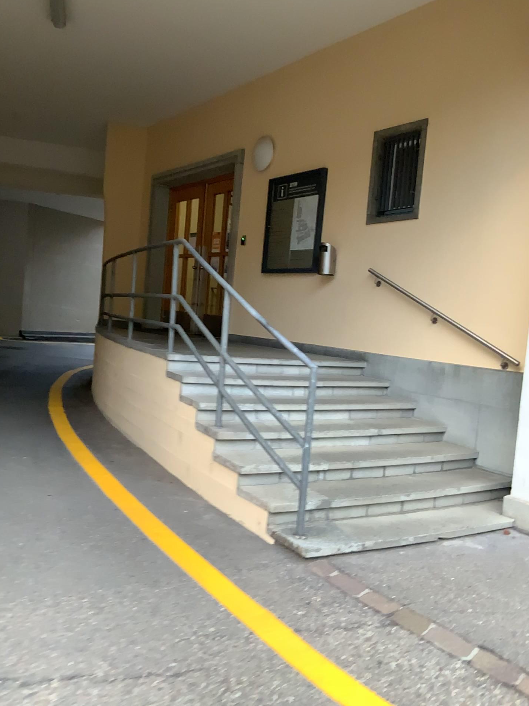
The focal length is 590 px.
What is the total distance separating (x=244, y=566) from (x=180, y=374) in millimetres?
2046

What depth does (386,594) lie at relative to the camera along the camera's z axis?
116 inches

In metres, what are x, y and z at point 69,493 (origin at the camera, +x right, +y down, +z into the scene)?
(-1.28, 0.92, 3.88)

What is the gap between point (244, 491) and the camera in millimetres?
3693

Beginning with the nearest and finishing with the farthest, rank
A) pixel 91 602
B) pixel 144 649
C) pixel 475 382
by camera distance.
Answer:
pixel 144 649
pixel 91 602
pixel 475 382

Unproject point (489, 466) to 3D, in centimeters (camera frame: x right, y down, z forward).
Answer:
(177, 89, 468)

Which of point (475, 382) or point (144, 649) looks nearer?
point (144, 649)

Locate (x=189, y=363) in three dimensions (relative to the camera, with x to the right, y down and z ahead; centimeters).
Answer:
(-62, 8, 487)

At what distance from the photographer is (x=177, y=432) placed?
4.34m

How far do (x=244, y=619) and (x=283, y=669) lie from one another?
0.34 m

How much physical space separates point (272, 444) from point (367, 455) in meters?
0.85

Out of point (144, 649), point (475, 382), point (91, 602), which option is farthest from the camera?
point (475, 382)

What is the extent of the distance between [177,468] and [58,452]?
1089mm

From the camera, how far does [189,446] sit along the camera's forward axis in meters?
4.22

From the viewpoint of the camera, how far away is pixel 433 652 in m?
2.50

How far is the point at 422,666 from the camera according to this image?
2.42 meters

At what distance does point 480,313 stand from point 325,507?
2072mm

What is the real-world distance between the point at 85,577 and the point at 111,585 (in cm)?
14

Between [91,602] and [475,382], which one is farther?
[475,382]

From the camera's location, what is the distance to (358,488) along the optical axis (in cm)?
402

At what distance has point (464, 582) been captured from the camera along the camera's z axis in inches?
123

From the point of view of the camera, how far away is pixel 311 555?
326 centimetres
